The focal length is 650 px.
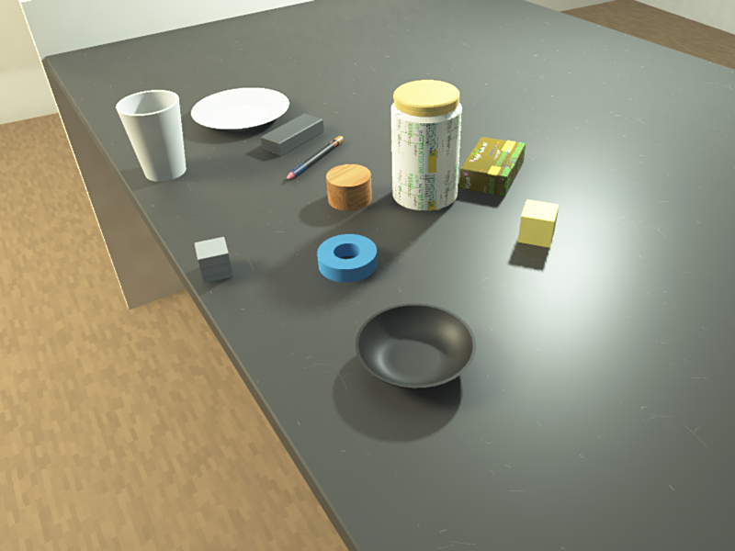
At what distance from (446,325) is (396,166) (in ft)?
0.86

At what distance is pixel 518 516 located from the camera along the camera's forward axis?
51.2 centimetres

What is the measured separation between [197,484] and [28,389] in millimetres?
555

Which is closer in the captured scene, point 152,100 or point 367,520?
point 367,520

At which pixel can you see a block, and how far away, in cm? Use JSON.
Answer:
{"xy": [292, 134], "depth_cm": 100.4}

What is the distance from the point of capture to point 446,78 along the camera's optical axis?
121.4 cm

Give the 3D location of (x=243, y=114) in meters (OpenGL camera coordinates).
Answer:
(-0.211, 0.275, -1.115)

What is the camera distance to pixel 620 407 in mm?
593

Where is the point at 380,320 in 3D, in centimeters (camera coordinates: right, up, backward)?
(1.4, -4.6, -67.0)

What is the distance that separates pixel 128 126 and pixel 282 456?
0.82m

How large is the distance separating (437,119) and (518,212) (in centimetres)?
17.0

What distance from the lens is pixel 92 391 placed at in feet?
5.25

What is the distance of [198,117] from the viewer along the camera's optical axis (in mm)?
1084

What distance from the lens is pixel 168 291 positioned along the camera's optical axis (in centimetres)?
187.6

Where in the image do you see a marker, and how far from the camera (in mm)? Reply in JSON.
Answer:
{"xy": [314, 158], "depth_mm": 970}

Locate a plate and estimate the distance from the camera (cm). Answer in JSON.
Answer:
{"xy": [240, 108], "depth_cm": 113.4}

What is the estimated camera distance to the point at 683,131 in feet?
3.31

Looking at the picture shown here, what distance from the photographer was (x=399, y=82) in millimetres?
1209

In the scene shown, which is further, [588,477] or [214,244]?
[214,244]

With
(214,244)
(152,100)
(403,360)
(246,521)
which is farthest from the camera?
(246,521)
